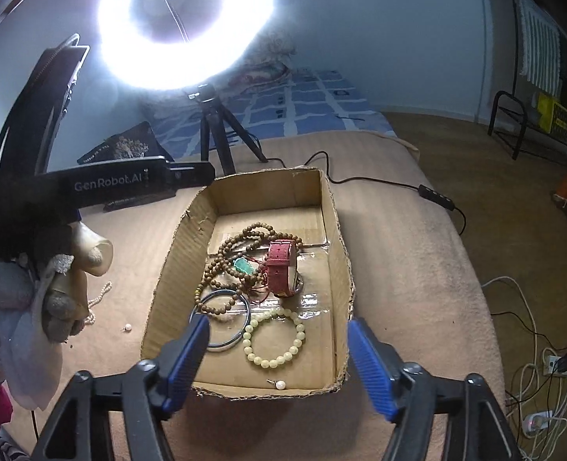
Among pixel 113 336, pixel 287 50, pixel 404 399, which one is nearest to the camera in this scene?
pixel 404 399

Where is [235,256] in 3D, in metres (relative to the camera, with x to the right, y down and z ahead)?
(-0.059, 0.032, 0.291)

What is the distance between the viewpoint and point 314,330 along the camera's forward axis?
21.5 cm

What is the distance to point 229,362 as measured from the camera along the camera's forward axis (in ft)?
0.67

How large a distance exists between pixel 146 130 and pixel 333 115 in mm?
490

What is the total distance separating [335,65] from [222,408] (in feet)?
5.53

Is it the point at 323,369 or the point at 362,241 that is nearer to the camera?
the point at 323,369

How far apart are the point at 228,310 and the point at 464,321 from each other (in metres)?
0.26

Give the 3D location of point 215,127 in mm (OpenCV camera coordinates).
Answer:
(-101, -160, 336)

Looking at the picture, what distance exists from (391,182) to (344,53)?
1352 millimetres

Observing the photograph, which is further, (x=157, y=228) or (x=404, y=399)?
(x=157, y=228)

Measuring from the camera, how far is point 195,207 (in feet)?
1.00

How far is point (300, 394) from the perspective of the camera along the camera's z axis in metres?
0.13

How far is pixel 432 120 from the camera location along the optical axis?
1.33 meters

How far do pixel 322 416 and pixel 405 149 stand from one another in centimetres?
49.4

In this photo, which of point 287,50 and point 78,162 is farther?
point 287,50

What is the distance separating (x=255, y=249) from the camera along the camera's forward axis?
29.7 cm

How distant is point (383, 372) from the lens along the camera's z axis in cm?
6.8

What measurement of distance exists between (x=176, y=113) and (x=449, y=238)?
3.927ft

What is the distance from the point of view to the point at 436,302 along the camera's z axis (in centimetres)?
21.6

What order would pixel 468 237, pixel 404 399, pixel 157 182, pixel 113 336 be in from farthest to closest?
pixel 468 237, pixel 113 336, pixel 157 182, pixel 404 399

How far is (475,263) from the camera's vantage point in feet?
1.91

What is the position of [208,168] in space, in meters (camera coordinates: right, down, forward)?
(-0.055, -0.047, 0.169)
